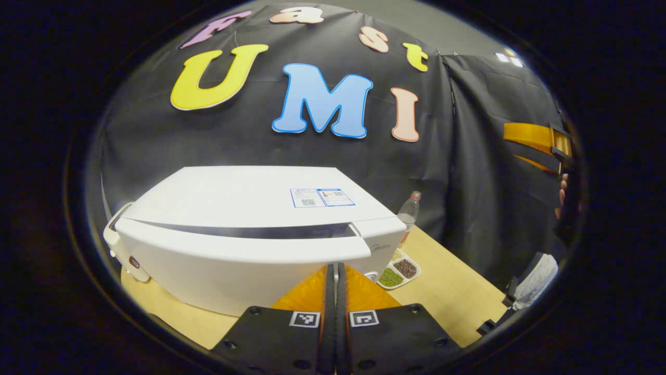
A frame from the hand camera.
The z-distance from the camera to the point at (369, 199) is 267 mm.
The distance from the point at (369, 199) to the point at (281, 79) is 534 mm.
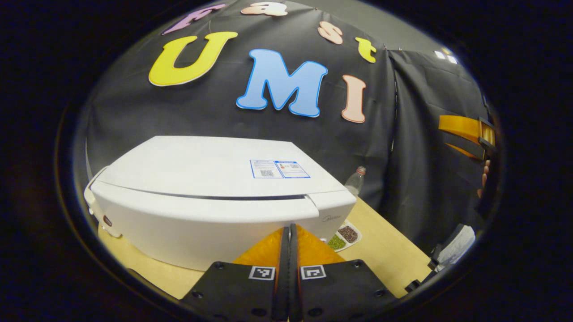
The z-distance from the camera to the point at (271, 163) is 240 mm.
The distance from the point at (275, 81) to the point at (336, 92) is 310 mm.
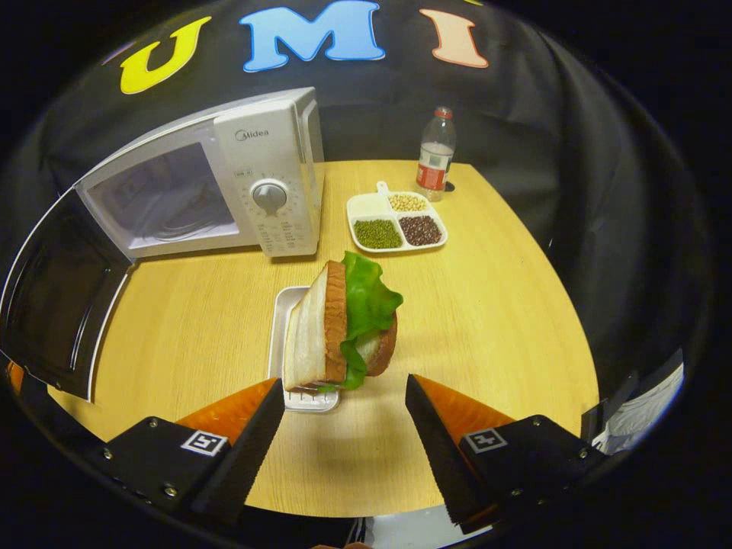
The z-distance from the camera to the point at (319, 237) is 358 mm.
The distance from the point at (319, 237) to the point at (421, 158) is 253 mm.
